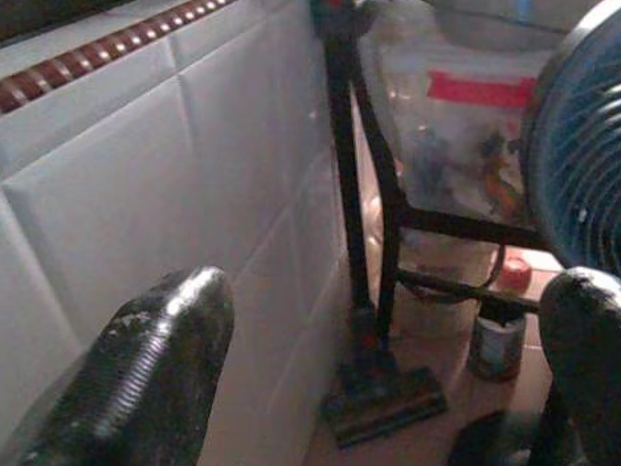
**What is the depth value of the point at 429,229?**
84.9 cm

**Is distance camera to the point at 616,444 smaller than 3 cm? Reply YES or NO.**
NO

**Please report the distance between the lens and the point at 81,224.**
37.2 cm

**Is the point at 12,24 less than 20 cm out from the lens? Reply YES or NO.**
NO

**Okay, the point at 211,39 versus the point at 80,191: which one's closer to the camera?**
the point at 80,191

